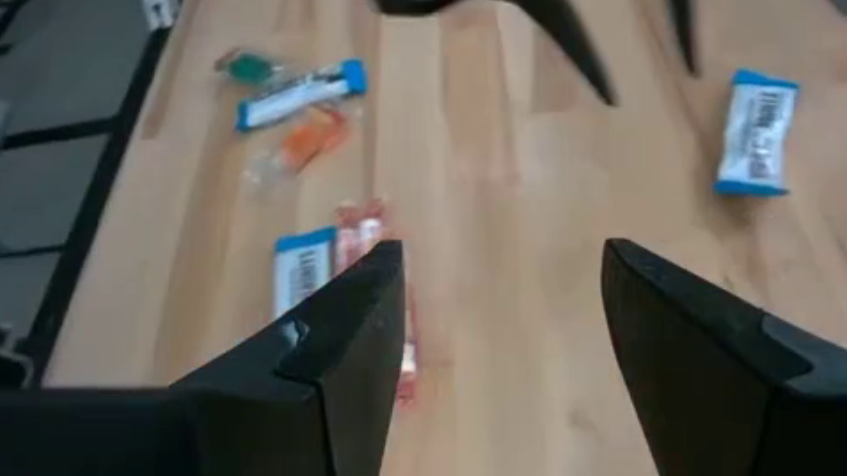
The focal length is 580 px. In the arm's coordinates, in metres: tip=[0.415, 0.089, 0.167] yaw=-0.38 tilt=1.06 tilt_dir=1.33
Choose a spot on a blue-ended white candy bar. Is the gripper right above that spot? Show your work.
Blue-ended white candy bar: pixel (764, 95)
Where the gripper would land: (587, 470)
Error right in the picture ≈ 0.119 m
Error up in the picture ≈ 0.176 m
Picture right, in the arm's axes = (cos(yaw), sin(yaw)) = (cos(-0.38), sin(-0.38)) = (0.929, -0.371)
Picture up, in the arm's axes = (-sin(yaw), cos(yaw)) = (0.371, 0.929)
Move = error right * picture right + error up * picture up = 0.119 * (0.929, -0.371) + 0.176 * (0.371, 0.929) = (0.176, 0.119) m
Goal = tip + move = (0.415, 0.089) + (0.176, 0.119) = (0.591, 0.208) m
Distance to move = sqrt(0.176^2 + 0.119^2) = 0.212 m
Lined up (within 0.02 m)? 0.212 >= 0.02, so no
